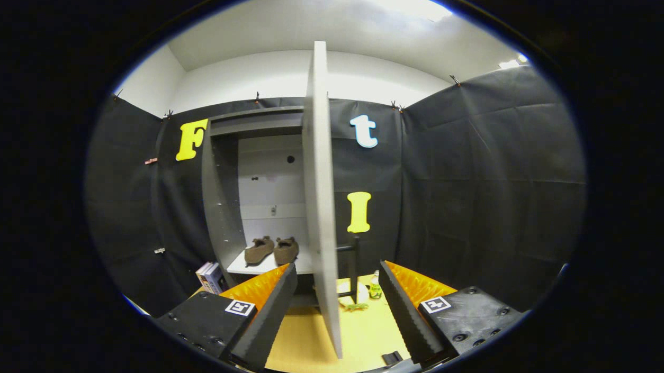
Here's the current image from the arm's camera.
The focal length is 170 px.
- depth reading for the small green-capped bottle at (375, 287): 25.9 in
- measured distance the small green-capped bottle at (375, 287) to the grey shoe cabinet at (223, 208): 30.1 in
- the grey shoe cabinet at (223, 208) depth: 22.8 in
